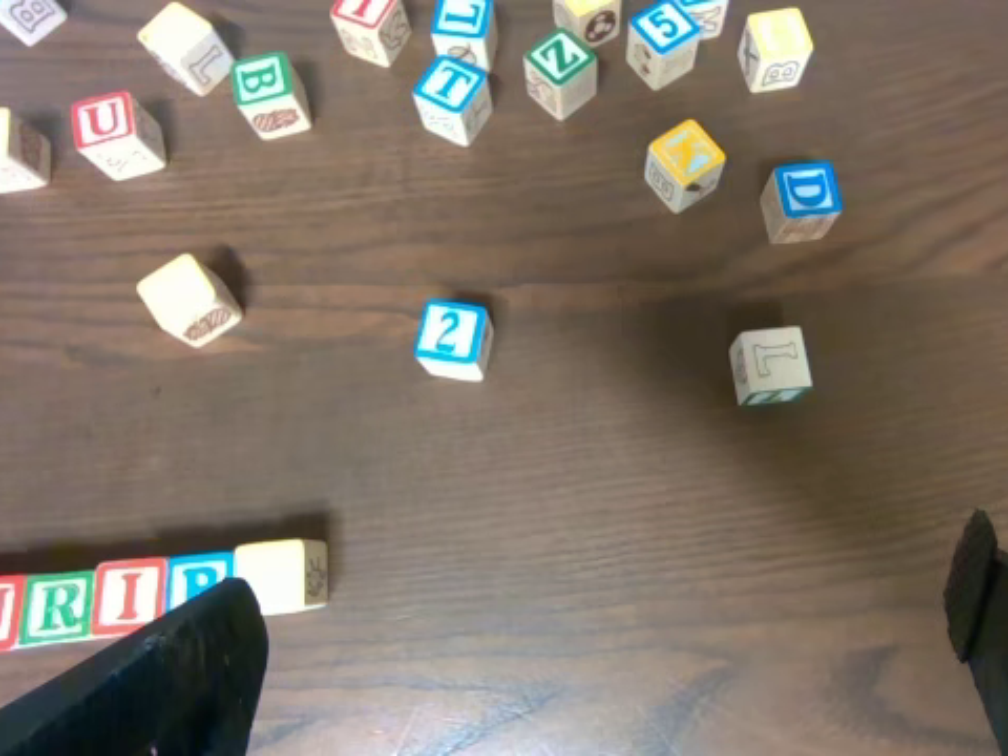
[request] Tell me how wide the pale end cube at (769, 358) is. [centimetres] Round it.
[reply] ~3 centimetres
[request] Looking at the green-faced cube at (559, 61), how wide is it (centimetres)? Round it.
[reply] ~4 centimetres
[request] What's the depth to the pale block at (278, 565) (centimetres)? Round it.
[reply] ~30 centimetres
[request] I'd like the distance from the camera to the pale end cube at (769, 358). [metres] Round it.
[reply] ~0.32 metres
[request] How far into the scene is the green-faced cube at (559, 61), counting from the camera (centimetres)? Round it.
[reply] ~37 centimetres
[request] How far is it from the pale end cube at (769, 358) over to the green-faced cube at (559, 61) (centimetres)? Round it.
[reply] ~20 centimetres
